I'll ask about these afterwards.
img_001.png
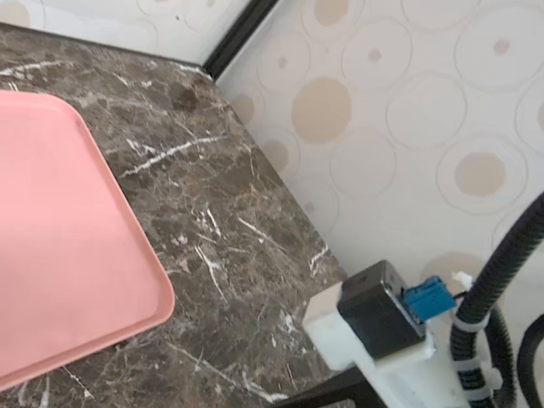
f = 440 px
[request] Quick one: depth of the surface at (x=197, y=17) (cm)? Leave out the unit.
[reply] 77.3
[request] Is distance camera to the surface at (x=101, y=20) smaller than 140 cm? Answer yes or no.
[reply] yes
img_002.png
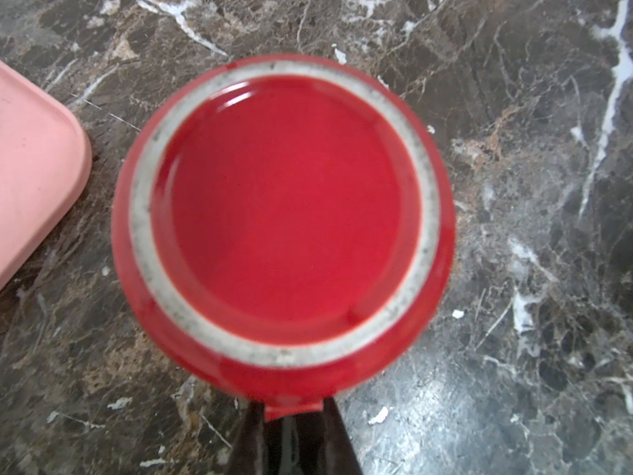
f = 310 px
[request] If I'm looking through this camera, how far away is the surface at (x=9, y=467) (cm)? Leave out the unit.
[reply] 11.9
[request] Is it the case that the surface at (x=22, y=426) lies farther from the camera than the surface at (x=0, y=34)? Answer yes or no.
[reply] no
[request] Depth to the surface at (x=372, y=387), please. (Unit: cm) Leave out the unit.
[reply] 14.2
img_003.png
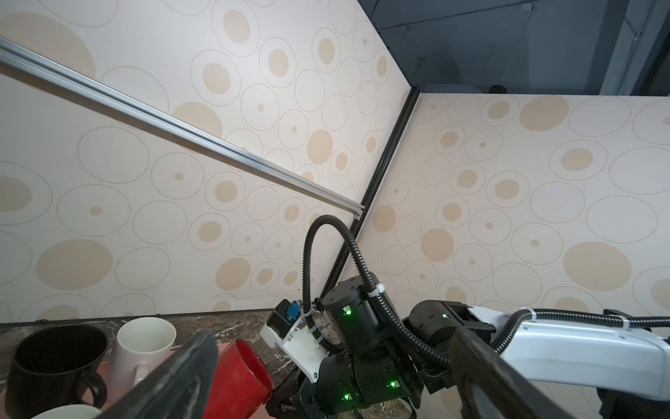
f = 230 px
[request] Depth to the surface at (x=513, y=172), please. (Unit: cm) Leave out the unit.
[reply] 68.4
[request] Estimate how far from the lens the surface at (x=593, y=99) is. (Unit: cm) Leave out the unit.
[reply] 60.7
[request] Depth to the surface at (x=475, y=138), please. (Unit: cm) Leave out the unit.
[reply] 77.4
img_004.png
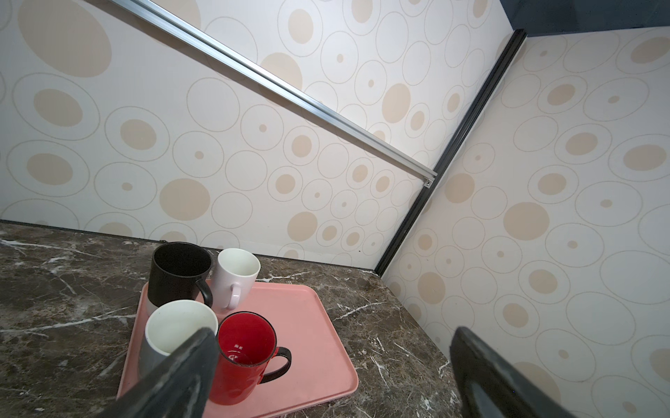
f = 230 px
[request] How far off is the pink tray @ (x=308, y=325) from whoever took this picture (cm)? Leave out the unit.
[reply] 53.8
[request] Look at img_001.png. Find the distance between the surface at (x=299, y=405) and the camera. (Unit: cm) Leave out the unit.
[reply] 30.7
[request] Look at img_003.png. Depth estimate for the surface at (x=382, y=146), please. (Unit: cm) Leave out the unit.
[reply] 95.6
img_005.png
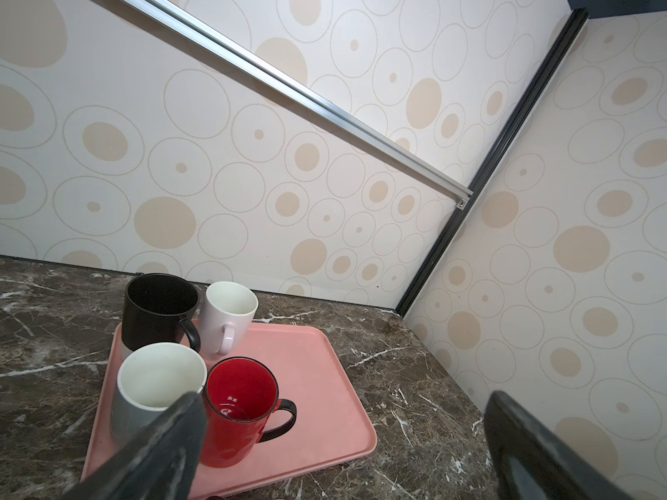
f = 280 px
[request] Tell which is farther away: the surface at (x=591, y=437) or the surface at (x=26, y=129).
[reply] surface at (x=591, y=437)
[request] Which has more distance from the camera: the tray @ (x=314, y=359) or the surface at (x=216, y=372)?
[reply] tray @ (x=314, y=359)
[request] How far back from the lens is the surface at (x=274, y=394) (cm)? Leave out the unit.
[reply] 36.2
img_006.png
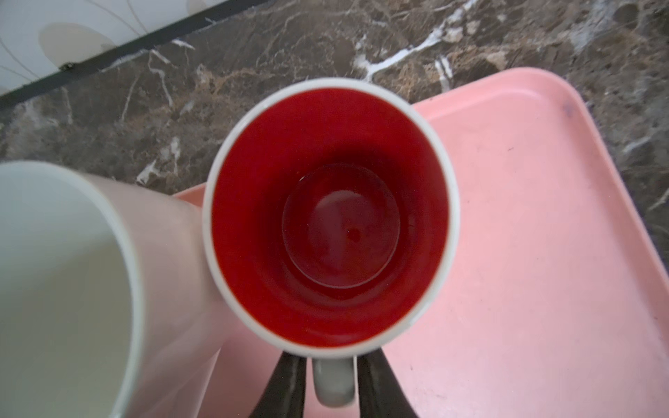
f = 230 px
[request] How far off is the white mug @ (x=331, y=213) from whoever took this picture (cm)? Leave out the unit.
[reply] 14.4
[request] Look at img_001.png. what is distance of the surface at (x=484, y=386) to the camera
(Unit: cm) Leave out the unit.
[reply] 21.4
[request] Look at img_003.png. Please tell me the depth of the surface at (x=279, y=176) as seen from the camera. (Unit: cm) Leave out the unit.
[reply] 66.4
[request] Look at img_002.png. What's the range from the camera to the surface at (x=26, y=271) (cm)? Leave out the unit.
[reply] 13.9
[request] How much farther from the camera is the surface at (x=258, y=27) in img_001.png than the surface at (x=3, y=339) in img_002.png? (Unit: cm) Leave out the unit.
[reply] 72.1
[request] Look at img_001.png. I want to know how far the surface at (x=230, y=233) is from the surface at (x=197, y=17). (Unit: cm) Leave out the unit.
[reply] 40.1
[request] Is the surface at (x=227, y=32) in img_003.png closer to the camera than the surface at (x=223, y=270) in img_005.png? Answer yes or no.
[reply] yes
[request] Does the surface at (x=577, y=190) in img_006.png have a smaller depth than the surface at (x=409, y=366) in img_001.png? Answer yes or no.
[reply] yes
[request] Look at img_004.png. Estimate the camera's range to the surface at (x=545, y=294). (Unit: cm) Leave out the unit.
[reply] 60.9
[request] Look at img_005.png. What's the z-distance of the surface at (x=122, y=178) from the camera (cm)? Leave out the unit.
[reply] 50.8
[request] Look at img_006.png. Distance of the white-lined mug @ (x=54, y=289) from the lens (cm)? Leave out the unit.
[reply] 8.6
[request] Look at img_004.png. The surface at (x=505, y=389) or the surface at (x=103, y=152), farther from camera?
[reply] surface at (x=103, y=152)
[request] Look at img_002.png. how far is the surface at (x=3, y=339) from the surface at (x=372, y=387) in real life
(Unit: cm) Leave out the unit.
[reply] 16.9
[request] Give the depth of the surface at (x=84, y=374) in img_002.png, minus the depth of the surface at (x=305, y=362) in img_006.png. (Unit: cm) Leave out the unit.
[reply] 4.9
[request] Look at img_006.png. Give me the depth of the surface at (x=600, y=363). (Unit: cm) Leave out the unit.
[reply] 13.2
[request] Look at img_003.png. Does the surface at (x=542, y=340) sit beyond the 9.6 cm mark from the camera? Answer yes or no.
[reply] yes
